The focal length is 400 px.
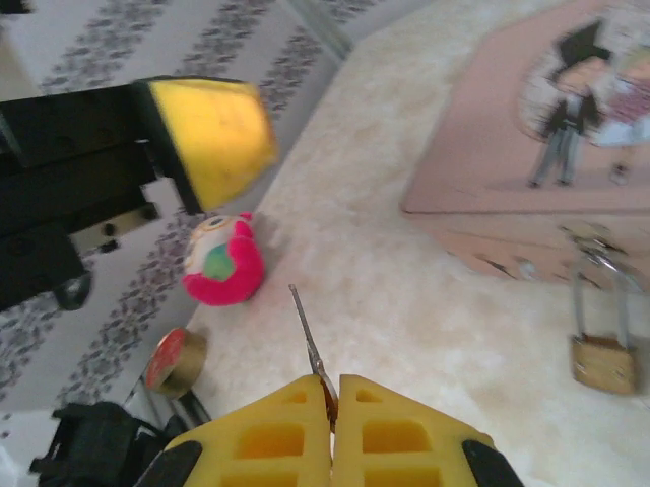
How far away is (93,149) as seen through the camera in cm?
16.4

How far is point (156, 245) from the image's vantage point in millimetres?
713

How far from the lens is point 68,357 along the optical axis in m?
0.652

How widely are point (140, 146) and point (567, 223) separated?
0.673 ft

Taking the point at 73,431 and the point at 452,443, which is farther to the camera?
the point at 73,431

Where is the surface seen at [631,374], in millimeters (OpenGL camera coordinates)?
(152, -63, -197)

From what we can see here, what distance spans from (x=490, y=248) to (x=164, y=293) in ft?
2.035

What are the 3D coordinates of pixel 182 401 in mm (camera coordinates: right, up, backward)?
(-199, -213, -552)

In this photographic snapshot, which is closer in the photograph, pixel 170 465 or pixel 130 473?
pixel 170 465

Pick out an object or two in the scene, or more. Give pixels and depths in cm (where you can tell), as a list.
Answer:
- key (310, 345)
- padlock (605, 354): 20.3 cm

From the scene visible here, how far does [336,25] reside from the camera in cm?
82.6

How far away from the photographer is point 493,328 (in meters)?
0.282

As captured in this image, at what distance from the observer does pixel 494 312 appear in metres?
0.287

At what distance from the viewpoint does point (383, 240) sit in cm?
42.1

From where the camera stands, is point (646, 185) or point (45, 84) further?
point (45, 84)

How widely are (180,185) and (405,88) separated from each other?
46.2 centimetres

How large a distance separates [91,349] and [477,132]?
0.688 m

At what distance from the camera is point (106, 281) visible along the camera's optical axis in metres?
0.670
